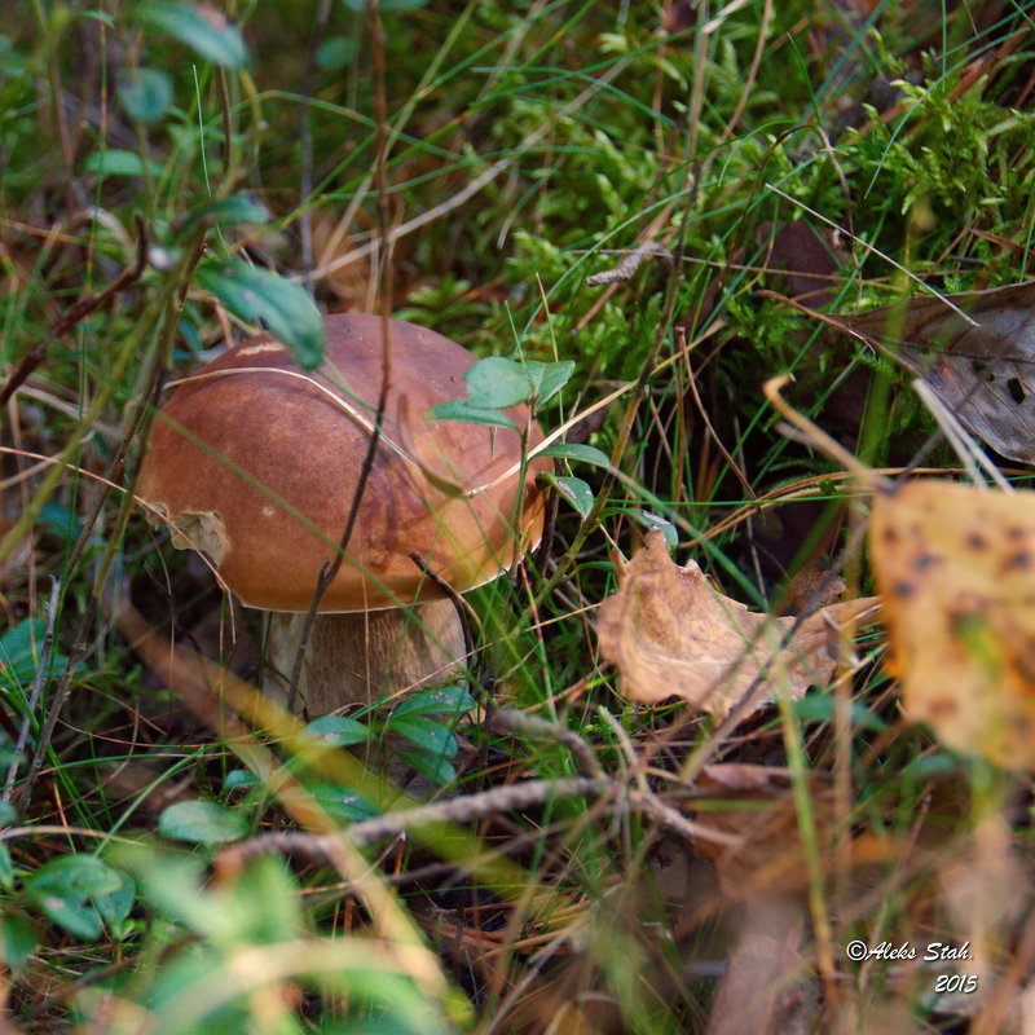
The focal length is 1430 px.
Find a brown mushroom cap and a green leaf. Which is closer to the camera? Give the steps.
Brown mushroom cap: at (308, 461), depth ≈ 30.9 cm
Green leaf: at (271, 307), depth ≈ 26.0 cm
Compare the depths: 26.0 < 30.9
Closer to the camera: green leaf
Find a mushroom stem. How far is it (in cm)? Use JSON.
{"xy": [364, 655], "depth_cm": 35.7}
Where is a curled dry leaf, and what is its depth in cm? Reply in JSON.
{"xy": [710, 638], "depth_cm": 29.7}
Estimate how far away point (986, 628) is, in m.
0.222
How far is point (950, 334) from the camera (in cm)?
33.7
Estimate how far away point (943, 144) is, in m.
0.372
